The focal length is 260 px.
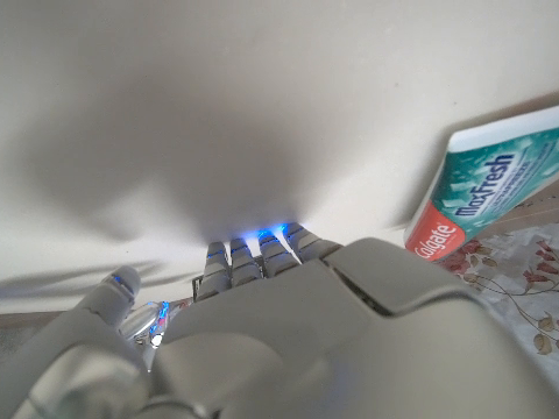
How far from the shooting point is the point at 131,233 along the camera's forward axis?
13.9cm

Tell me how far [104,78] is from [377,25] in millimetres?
61

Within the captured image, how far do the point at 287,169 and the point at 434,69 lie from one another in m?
0.054

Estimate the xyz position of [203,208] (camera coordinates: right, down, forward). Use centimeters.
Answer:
(-4.0, 0.0, 13.0)

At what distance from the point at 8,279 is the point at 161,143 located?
0.217 metres

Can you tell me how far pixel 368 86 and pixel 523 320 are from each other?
24.84 inches

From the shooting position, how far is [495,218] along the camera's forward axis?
0.178 meters

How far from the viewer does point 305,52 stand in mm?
63

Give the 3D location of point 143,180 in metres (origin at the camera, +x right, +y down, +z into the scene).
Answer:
(-0.052, -0.010, 0.093)

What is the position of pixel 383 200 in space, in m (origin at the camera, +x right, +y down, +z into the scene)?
(0.068, -0.005, 0.187)

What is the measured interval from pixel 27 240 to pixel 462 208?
236 mm

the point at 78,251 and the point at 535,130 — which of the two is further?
the point at 78,251

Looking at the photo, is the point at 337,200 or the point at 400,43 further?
the point at 337,200

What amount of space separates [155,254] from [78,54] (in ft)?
0.552

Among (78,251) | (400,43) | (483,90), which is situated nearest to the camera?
(400,43)

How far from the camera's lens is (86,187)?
0.089 m

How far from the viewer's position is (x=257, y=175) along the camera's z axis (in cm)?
11.1

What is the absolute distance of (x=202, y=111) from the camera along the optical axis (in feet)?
0.228

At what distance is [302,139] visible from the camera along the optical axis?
3.71 inches

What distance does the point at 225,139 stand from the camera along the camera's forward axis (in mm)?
83

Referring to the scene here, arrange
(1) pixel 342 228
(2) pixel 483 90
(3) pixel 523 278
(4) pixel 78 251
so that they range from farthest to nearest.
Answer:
1. (3) pixel 523 278
2. (1) pixel 342 228
3. (4) pixel 78 251
4. (2) pixel 483 90

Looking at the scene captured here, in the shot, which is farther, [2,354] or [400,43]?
[2,354]

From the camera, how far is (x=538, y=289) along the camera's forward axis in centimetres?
53.8
